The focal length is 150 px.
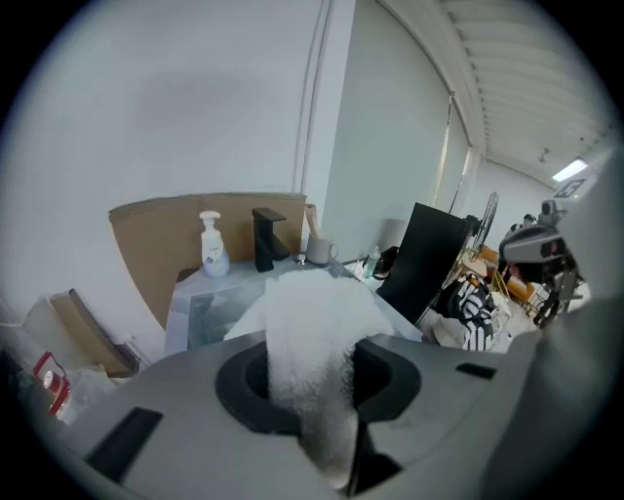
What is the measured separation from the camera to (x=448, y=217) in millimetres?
721

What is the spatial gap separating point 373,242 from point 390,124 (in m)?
0.925

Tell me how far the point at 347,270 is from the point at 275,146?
1.479ft

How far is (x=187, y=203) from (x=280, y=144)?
312 mm

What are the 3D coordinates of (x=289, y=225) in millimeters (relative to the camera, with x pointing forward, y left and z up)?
(491, 87, 88)

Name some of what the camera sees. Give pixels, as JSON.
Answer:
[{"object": "white towel", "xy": [310, 321]}]

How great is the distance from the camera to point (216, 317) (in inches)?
13.45

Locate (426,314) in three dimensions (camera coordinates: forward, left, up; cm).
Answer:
(136.9, -128.4, -73.5)

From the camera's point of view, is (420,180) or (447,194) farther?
(447,194)

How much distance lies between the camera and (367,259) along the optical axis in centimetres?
118.7

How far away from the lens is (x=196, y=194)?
32.2cm

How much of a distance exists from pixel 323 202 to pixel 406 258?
867 millimetres

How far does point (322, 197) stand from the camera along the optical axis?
51.9 cm

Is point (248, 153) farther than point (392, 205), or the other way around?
point (392, 205)

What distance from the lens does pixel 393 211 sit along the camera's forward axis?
1185mm

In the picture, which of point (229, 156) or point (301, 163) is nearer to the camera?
point (229, 156)

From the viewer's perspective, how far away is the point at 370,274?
119.4 centimetres

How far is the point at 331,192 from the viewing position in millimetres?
794
